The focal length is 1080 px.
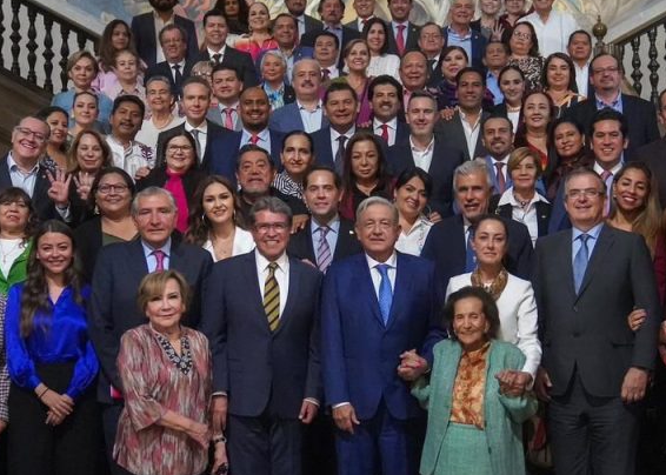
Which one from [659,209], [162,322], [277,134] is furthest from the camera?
[277,134]

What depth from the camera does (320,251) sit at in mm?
5341

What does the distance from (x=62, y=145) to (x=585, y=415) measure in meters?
3.58

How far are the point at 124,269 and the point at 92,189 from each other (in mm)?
1123

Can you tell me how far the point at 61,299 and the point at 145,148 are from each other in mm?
2025

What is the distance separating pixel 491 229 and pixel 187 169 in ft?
6.26

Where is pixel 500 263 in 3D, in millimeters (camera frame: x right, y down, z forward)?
(723, 114, 4645)

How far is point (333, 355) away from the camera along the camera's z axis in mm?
4564

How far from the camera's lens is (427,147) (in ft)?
20.9

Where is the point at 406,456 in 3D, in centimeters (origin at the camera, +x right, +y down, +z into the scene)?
(31, 93, 454)

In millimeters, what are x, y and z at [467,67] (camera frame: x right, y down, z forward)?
(862, -1086, 6909)

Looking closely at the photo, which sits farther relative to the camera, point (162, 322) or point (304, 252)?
point (304, 252)

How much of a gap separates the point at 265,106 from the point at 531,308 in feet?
8.10

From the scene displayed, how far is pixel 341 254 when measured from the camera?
5183mm

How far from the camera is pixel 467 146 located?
259 inches

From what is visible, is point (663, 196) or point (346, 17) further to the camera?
point (346, 17)

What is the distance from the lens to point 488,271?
4.63 meters

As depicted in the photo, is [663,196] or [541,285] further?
[663,196]

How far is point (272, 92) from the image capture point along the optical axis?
7.57 metres

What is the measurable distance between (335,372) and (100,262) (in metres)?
1.13

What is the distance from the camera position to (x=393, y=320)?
15.1 feet

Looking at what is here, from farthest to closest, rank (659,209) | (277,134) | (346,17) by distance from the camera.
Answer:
(346,17) > (277,134) > (659,209)

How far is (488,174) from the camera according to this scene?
217 inches
